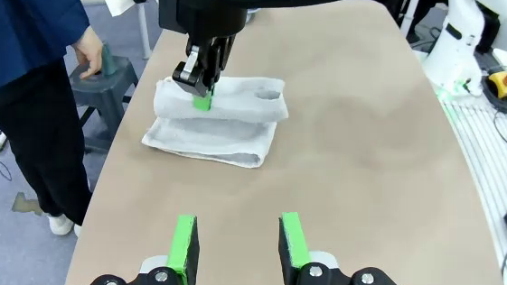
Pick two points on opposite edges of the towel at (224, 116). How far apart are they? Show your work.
Real size ≈ 19.1 cm
Edges: (154, 104), (276, 126)
Size in pixels = √((276 − 154)² + (126 − 104)²) = 124 px
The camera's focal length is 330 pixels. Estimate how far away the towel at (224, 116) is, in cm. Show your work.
Distance from the camera = focal length × real size / size in pixels = 330 × 19.1 / 124 = 50.8 cm
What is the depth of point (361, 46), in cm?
69.9
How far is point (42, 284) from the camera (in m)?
1.123
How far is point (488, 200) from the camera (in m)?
0.594
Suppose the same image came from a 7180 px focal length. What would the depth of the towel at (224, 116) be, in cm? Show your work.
Distance from the camera = focal length × real size / size in pixels = 7180 × 19.1 / 124 = 1106.0 cm
